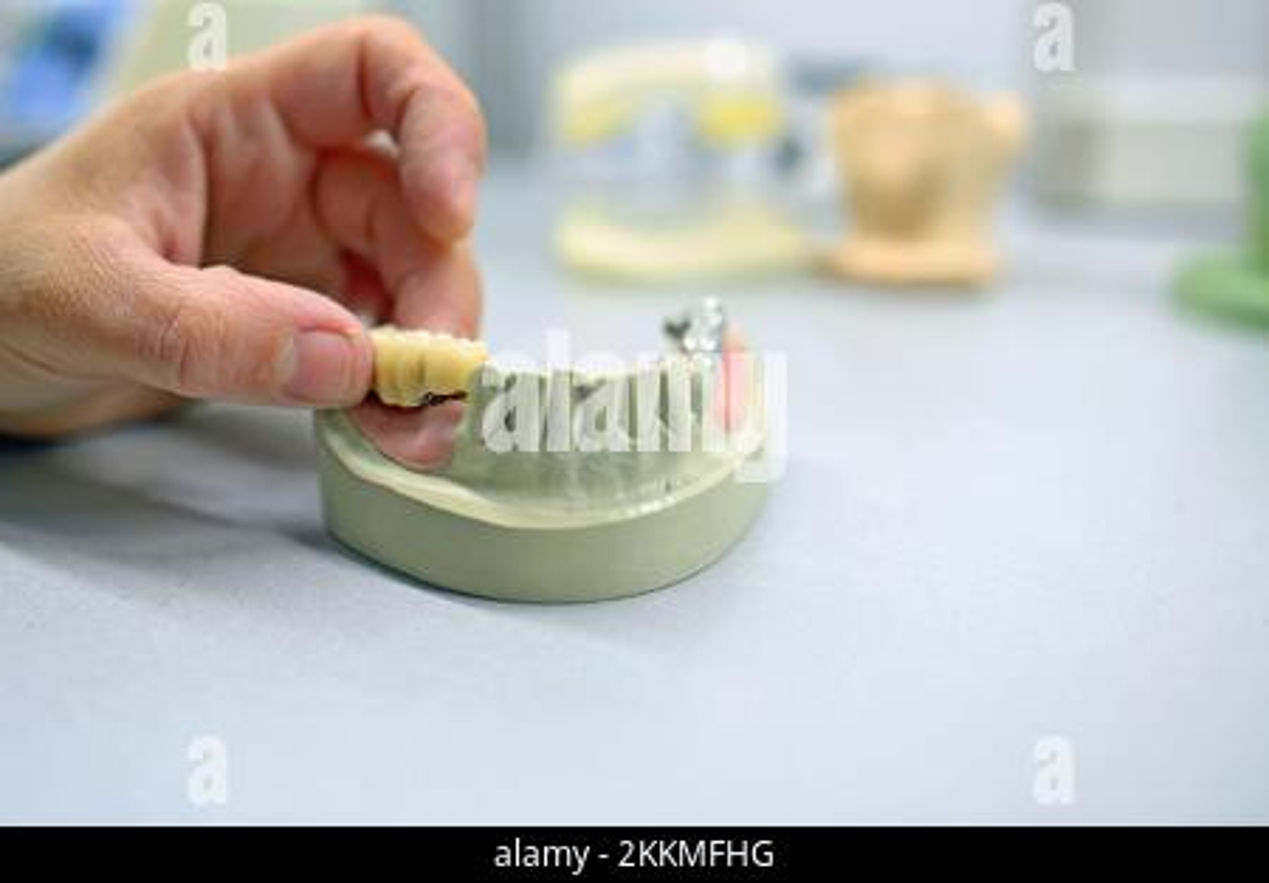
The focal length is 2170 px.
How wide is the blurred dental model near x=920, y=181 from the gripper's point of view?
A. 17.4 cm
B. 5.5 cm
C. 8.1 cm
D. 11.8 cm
B. 5.5 cm
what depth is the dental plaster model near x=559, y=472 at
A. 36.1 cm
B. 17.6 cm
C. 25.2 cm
A. 36.1 cm
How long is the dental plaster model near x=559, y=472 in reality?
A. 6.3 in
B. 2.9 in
B. 2.9 in
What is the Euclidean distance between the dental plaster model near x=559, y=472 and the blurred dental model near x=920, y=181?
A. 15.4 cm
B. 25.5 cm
B. 25.5 cm
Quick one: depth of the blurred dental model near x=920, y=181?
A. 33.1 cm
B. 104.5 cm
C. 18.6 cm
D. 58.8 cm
D. 58.8 cm
